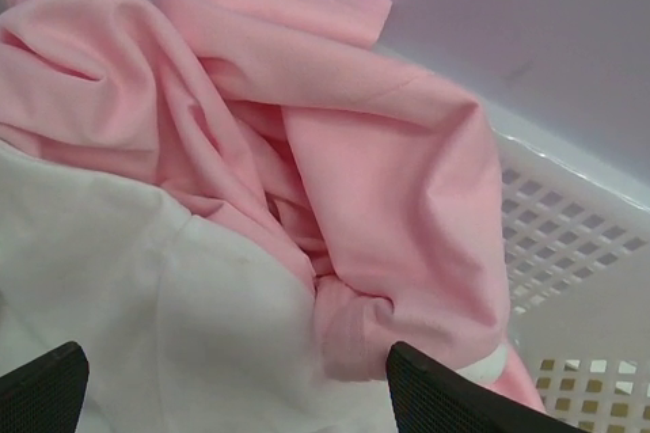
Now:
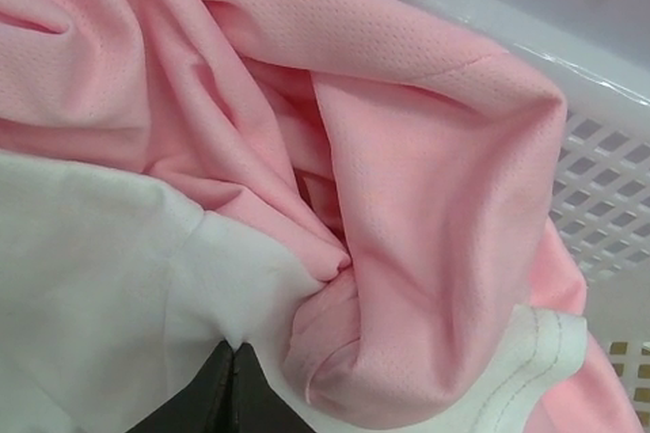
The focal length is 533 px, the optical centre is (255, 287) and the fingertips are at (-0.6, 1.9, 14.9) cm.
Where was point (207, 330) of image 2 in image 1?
[191, 310]
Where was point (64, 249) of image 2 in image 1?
[83, 241]
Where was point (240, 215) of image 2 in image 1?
[222, 221]
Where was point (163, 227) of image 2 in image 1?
[160, 224]
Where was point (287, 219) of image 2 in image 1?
[258, 226]
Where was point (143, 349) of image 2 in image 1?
[141, 324]
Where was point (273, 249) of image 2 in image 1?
[246, 245]
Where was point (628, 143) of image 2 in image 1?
[541, 190]
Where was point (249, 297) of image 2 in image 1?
[224, 283]
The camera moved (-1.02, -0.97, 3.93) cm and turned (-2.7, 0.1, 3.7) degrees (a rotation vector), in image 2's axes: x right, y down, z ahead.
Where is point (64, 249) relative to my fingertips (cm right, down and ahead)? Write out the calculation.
Same point in image 1: (83, 241)
Lens distortion: small
Corrected for the turn = (83, 241) rotated by (2.7, -0.1, -3.7) degrees = (78, 227)
Parallax in y = 227 - 249 = -22 px
Pixels from centre = 227 - 287 = -60 px
Depth = (focal length * move down - pixels from centre * move ahead) / parallax = (533 * (-0.97) - (-60) * 3.93) / (-22) = (-517.01 - (-235.8)) / (-22) = -281.21 / (-22) = 12.8 cm
Right of the camera = (x - centre x) * depth / focal length = (64 - 255) * 12.8 / 533 = -4.6 cm
Down from the camera = (y - centre y) * depth / focal length = (249 - 287) * 12.8 / 533 = -0.9 cm
From the fingertips = (right, down, depth) - fingertips = (-4.6, -0.9, 12.8) - (-0.6, 1.9, 14.9) = (-4.0, -2.8, -2.1) cm
Between the fingers? no
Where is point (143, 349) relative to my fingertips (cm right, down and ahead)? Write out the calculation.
Same point in image 1: (141, 324)
Lens distortion: small
Corrected for the turn = (141, 324) rotated by (2.7, -0.1, -3.7) degrees = (142, 306)
Parallax in y = 306 - 349 = -43 px
Pixels from centre = 306 - 287 = 19 px
Depth = (focal length * move down - pixels from centre * move ahead) / parallax = (533 * (-0.97) - 19 * 3.93) / (-43) = (-517.01 - 74.67) / (-43) = -591.68 / (-43) = 13.8 cm
Right of the camera = (x - centre x) * depth / focal length = (143 - 255) * 13.8 / 533 = -2.9 cm
Down from the camera = (y - centre y) * depth / focal length = (349 - 287) * 13.8 / 533 = 1.6 cm
From the fingertips = (right, down, depth) - fingertips = (-2.9, 1.6, 13.8) - (-0.6, 1.9, 14.9) = (-2.3, -0.3, -1.1) cm
Between the fingers? maybe
